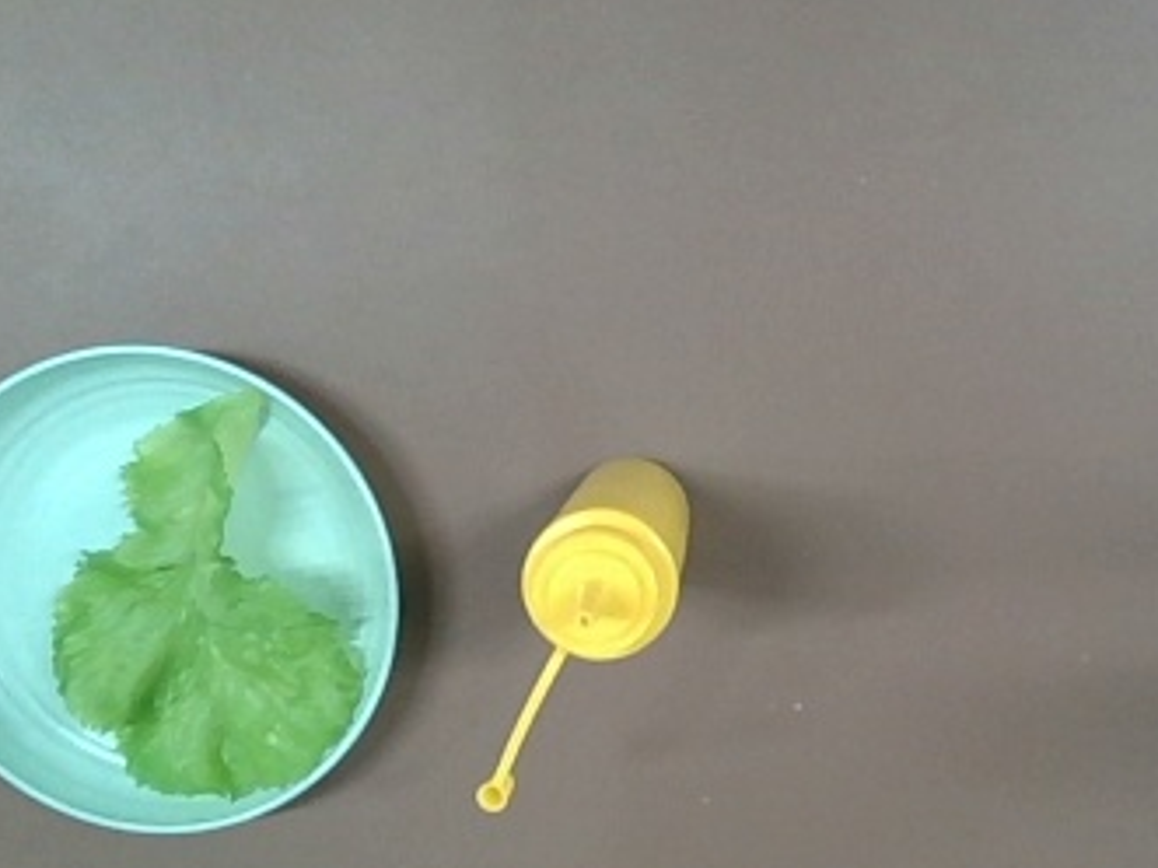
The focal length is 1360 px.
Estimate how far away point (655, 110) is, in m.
0.531
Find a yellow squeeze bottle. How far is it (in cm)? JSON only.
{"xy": [606, 561], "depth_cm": 40.7}
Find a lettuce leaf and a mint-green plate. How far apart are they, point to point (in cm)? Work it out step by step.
Lettuce leaf: at (225, 684), depth ≈ 55.0 cm
Mint-green plate: at (15, 498), depth ≈ 54.7 cm
Difference in the image plane ≈ 11.4 cm
Depth difference = 55.0 − 54.7 = 0.3 cm
Distance = √(difference in the image plane² + depth difference²) = √(11.4² + 0.3²) = 11.4 cm
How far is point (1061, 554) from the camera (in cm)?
55.6
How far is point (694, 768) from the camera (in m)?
0.571
